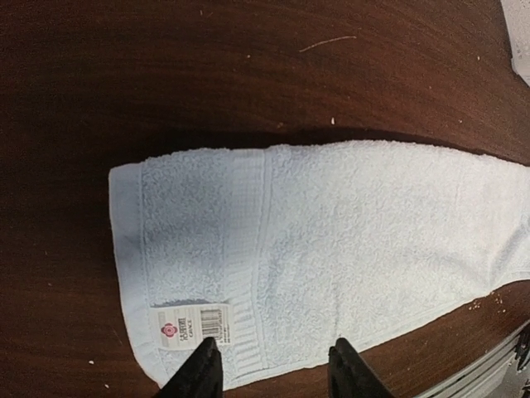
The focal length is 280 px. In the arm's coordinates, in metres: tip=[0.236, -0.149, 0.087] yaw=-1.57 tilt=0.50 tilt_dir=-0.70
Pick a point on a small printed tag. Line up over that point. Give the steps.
Small printed tag: pixel (180, 327)
Spot straight below the gripper: (234, 289)
Error right in the image ≈ -0.034 m
Error up in the image ≈ -0.021 m
Image right, in the arm's axes = (cos(yaw), sin(yaw)) = (cos(-1.57), sin(-1.57)) = (0.001, -1.000)
Image up, in the arm's axes = (-sin(yaw), cos(yaw)) = (1.000, 0.001)
Move = error right × image right + error up × image up = -0.034 × (0.001, -1.000) + (-0.021) × (1.000, 0.001) = (-0.021, 0.034) m
New position = tip + move = (0.236, -0.149) + (-0.021, 0.034) = (0.215, -0.115) m
Distance to move = √((-0.021)² + 0.034²) = 0.040 m
Already lined up (within 0.02 m)? 0.040 ≥ 0.02, so no
